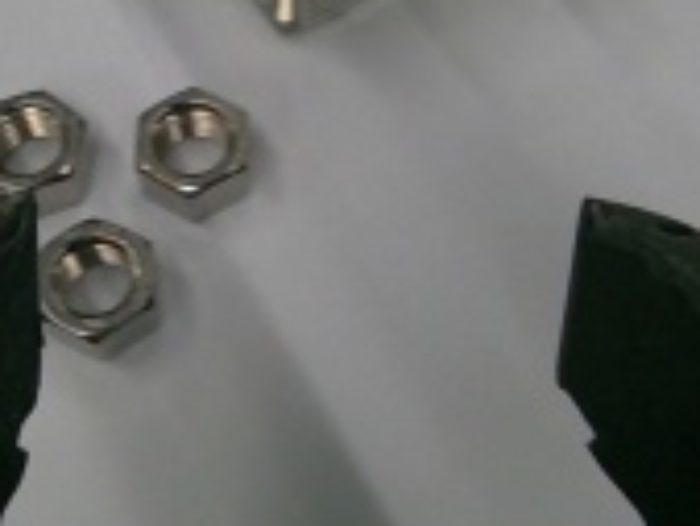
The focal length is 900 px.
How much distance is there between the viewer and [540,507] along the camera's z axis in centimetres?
15.6

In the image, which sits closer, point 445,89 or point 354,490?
point 354,490

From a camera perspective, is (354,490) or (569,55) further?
(569,55)

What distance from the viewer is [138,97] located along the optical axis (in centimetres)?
17.7

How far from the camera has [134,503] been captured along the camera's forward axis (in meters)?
0.151

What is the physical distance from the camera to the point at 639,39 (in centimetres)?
18.9

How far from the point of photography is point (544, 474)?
158 mm

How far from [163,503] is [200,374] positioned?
0.074 feet

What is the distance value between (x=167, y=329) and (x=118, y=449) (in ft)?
0.074

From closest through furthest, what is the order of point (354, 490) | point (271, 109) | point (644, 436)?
point (644, 436) → point (354, 490) → point (271, 109)

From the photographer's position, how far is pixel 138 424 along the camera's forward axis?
0.156m

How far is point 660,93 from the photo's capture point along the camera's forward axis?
0.185 metres

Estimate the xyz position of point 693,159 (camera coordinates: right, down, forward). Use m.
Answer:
(0.064, -0.020, 0.181)

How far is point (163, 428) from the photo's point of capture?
0.511ft

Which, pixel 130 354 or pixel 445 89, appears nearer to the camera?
pixel 130 354

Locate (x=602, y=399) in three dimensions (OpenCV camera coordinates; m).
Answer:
(0.025, 0.014, 0.098)

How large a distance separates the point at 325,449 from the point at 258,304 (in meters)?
0.028

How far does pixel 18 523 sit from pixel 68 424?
18 millimetres

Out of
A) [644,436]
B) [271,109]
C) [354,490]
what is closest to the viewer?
[644,436]

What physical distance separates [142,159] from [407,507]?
7.6 centimetres

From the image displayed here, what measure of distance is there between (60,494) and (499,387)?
0.077m

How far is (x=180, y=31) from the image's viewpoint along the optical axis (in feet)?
0.602

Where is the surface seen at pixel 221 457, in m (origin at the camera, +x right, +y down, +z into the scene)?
(-0.022, 0.033, 0.155)
